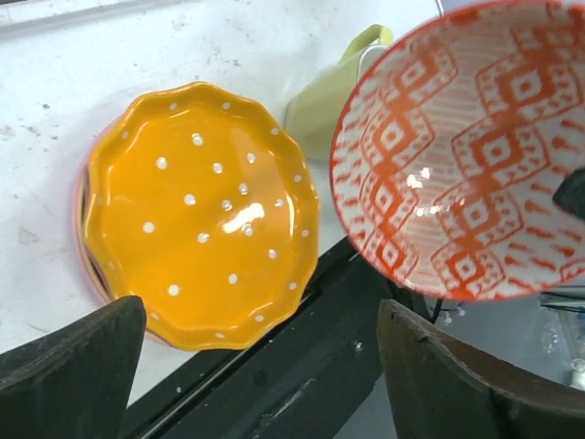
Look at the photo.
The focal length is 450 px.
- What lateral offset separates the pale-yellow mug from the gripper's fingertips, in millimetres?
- 38 mm right
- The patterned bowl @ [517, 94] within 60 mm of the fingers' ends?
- No
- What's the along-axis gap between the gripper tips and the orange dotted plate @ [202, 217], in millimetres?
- 153 mm
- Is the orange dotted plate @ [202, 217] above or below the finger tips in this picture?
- Above
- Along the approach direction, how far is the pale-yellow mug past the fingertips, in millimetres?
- 278 mm
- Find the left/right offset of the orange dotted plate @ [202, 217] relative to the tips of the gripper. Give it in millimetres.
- 51 mm left
